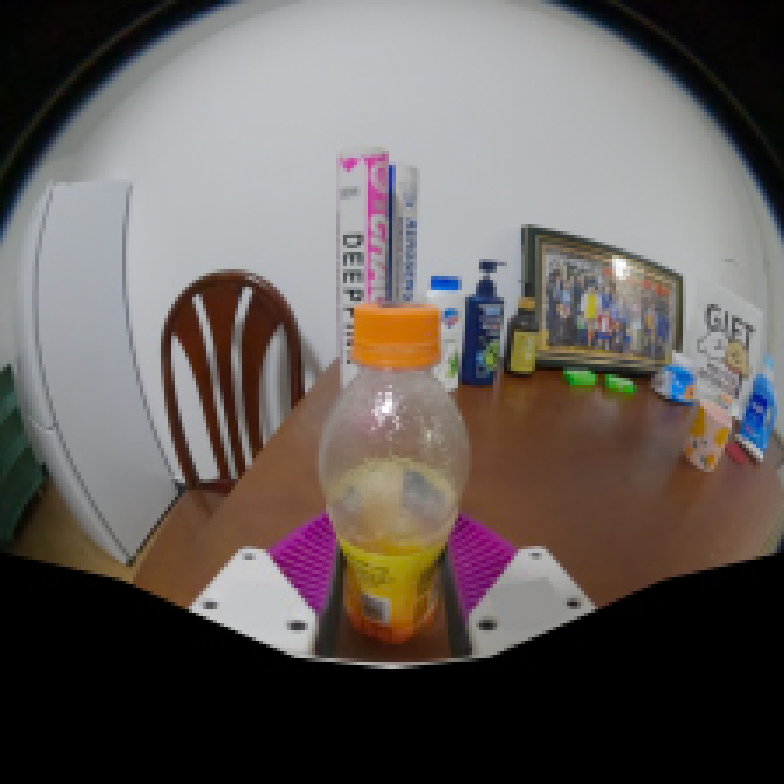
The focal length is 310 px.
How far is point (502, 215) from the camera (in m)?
0.639
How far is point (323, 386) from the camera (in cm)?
57.0
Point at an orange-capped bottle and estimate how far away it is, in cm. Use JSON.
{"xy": [393, 449], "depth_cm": 9.6}
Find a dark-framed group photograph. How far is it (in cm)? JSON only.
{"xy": [600, 306], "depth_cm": 64.7}
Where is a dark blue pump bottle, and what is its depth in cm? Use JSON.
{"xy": [484, 309], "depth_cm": 52.7}
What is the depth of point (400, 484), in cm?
9.7
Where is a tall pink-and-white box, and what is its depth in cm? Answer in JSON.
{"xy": [362, 173], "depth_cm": 30.8}
